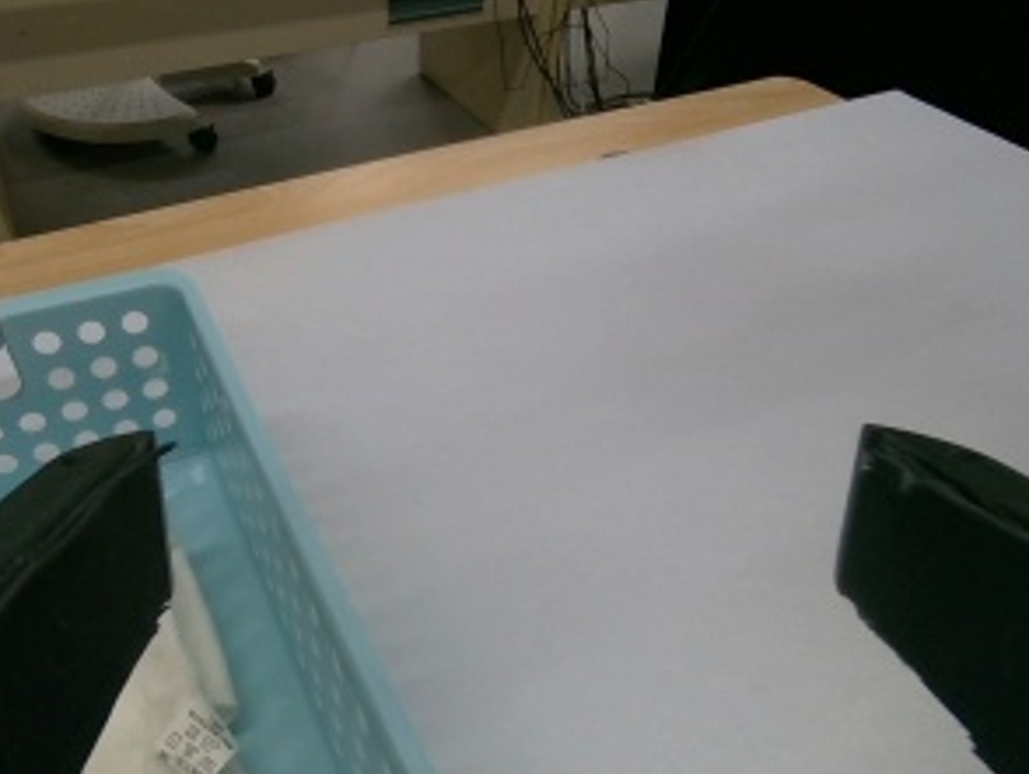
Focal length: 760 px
Q: Please work out how wide the small tag is. Tell me briefly.
A: From the image, the width of the small tag is estimated at 18 millimetres.
